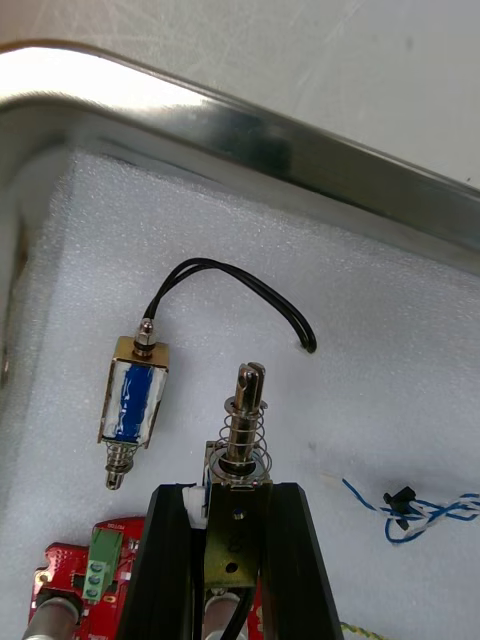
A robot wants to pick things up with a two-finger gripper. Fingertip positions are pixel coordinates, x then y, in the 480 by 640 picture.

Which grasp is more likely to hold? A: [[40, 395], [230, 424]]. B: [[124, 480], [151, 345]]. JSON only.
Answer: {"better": "A", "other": "too_narrow"}

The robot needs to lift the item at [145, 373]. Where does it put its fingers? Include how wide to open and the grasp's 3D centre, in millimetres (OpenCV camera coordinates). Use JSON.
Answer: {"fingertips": [[75, 394], [192, 422]], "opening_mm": 39, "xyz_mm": [-31, 32, 126]}

